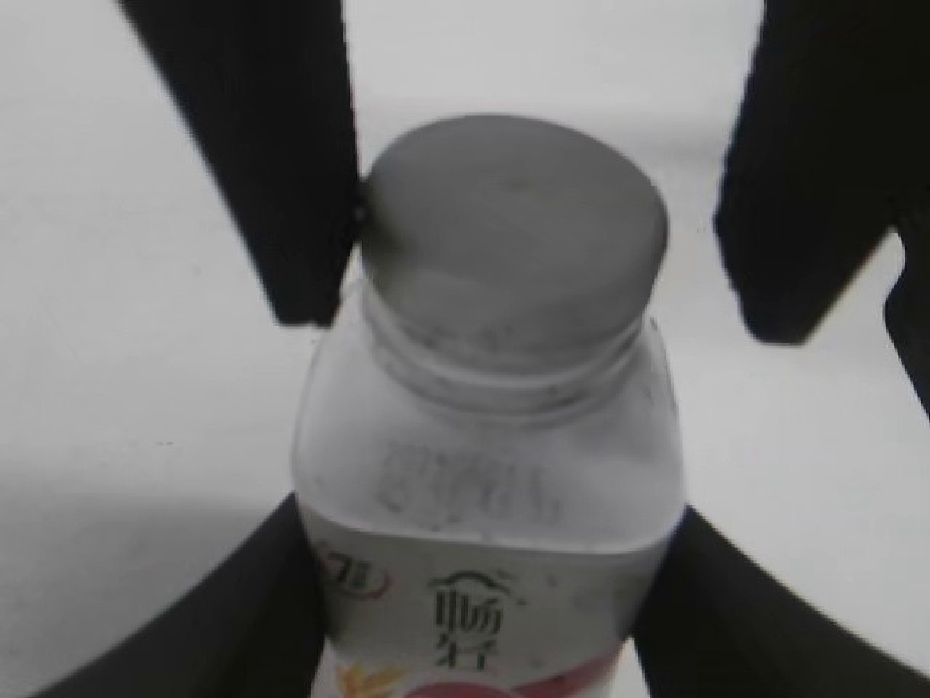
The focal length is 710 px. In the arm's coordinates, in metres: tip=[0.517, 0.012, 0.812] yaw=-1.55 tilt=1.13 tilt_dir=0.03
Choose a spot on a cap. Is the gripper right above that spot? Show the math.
Cap: pixel (518, 231)
Where the gripper would land: (481, 536)
Gap right in the picture: about 0.004 m
Gap up in the picture: about 0.008 m
Picture right, in the arm's axes = (cos(yaw), sin(yaw)) = (cos(-1.55), sin(-1.55)) = (0.021, -1.000)
Picture up, in the arm's axes = (-sin(yaw), cos(yaw)) = (1.000, 0.021)
Move = gap right * picture right + gap up * picture up = 0.004 * (0.021, -1.000) + 0.008 * (1.000, 0.021) = (0.008, -0.004) m
Goal = tip + move = (0.517, 0.012) + (0.008, -0.004) = (0.525, 0.008) m
Length of the move = sqrt(0.008^2 + (-0.004)^2) = 0.009 m
Lined up (within 0.02 m)? 0.009 < 0.02, so yes
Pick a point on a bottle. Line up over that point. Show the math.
Bottle: pixel (488, 495)
Where the gripper would land: (481, 536)
Gap right in the picture: about 0.001 m
Gap up in the picture: about -0.012 m (as if seen from straight overhead; perspective puts the point's pixel above the landing spot)
Picture right, in the arm's axes = (cos(yaw), sin(yaw)) = (cos(-1.55), sin(-1.55)) = (0.021, -1.000)
Picture up, in the arm's axes = (-sin(yaw), cos(yaw)) = (1.000, 0.021)
Move = gap right * picture right + gap up * picture up = 0.001 * (0.021, -1.000) + (-0.012) * (1.000, 0.021) = (-0.012, -0.001) m
Goal = tip + move = (0.517, 0.012) + (-0.012, -0.001) = (0.505, 0.011) m
Length of the move = sqrt((-0.012)^2 + (-0.001)^2) = 0.012 m
Lined up before moving (within 0.02 m)? 0.012 < 0.02, so yes
